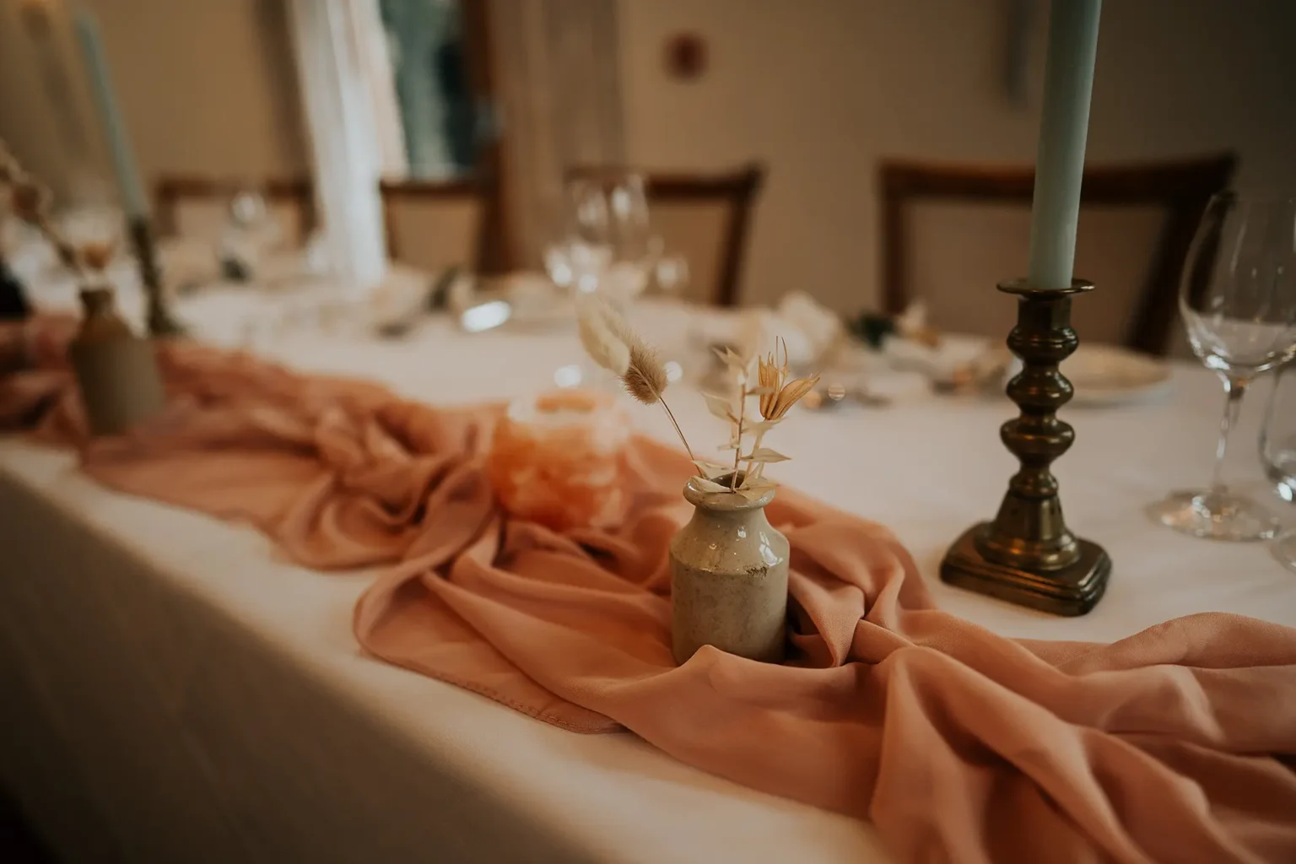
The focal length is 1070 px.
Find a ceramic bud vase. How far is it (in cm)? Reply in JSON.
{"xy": [729, 578], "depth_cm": 50.7}
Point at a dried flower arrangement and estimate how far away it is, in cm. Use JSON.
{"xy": [732, 411], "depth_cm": 51.4}
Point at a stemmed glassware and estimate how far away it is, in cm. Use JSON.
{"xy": [604, 236], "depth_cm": 113.2}
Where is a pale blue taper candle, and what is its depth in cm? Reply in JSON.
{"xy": [111, 116], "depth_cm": 113.2}
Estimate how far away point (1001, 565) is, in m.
0.60
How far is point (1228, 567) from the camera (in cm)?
61.3
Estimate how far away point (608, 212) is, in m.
1.12
